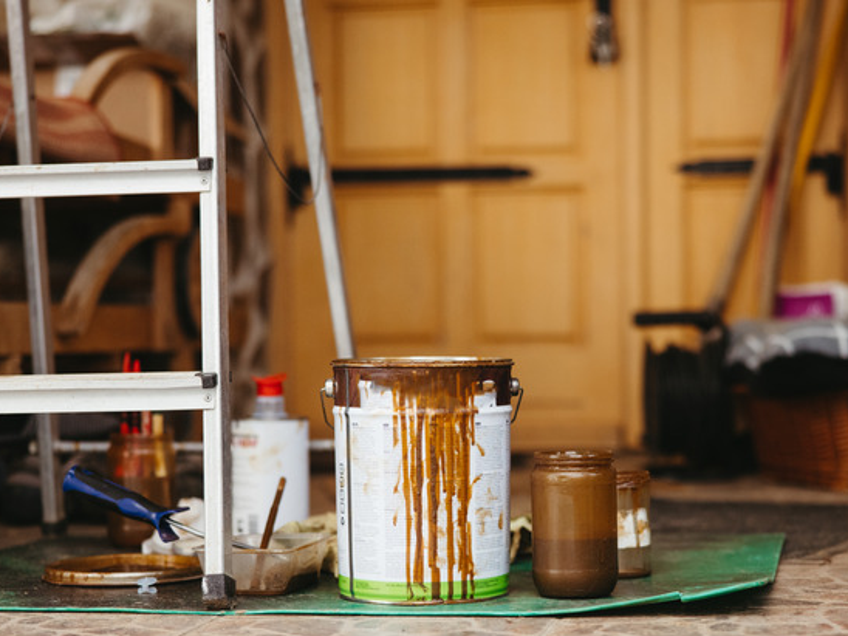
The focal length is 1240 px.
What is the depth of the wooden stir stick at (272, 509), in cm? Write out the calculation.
Edge pixels: (284, 476), (263, 549)
True size ≈ 10.2 cm
Apparent size = √((284 - 263)² + (549 - 476)²) = 76 px
Depth = focal length · true size / apparent size = 1240 · 10.2 / 76 = 166.4 cm
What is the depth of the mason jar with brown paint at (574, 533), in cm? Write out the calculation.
Edge pixels: (573, 450), (575, 599)
True size ≈ 18.0 cm
Apparent size = √((575 - 573)² + (599 - 450)²) = 149 px
Depth = focal length · true size / apparent size = 1240 · 18.0 / 149 = 149.8 cm
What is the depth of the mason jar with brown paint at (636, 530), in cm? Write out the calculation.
Edge pixels: (632, 470), (634, 578)
True size ≈ 14.6 cm
Apparent size = √((634 - 632)² + (578 - 470)²) = 108 px
Depth = focal length · true size / apparent size = 1240 · 14.6 / 108 = 167.6 cm
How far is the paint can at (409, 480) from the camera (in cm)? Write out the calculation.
Edge pixels: (422, 357), (422, 604)
True size ≈ 29.9 cm
Apparent size = 604 - 357 = 247 px
Depth = focal length · true size / apparent size = 1240 · 29.9 / 247 = 150.1 cm
